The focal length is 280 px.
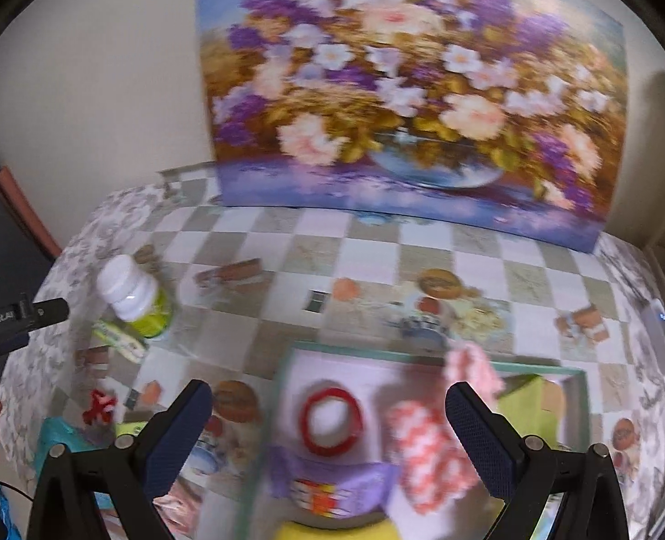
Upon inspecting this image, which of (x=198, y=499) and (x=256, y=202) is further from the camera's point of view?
(x=256, y=202)

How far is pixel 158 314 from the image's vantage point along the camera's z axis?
0.820 feet

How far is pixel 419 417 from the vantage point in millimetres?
175

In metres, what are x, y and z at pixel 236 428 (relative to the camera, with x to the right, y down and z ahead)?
(-0.086, 0.140, 0.211)

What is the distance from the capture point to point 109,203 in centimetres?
53.0

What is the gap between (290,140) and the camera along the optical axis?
331mm

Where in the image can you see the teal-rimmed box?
[412, 355]

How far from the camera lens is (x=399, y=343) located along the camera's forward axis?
24.9 centimetres

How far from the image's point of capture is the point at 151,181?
0.54 metres

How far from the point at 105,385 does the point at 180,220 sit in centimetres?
28.4

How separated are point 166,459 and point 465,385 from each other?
10.6cm

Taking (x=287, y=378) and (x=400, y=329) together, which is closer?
(x=287, y=378)

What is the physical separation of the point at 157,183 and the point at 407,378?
24.69 inches

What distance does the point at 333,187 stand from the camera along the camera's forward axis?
0.36 metres

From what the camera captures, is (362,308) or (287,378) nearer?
(287,378)

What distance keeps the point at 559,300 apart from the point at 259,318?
13.74 inches

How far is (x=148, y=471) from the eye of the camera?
47 mm

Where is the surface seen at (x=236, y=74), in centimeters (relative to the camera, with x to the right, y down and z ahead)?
(-12.1, -26.1, 28.6)
